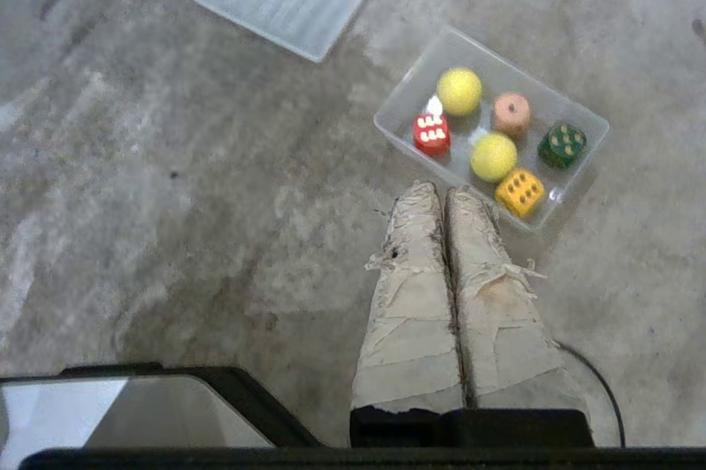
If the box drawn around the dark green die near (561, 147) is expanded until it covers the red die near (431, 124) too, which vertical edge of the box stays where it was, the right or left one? Right.
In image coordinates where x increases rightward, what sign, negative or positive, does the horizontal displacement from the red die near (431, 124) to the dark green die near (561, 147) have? Positive.
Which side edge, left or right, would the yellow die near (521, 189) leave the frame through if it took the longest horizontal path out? Left.
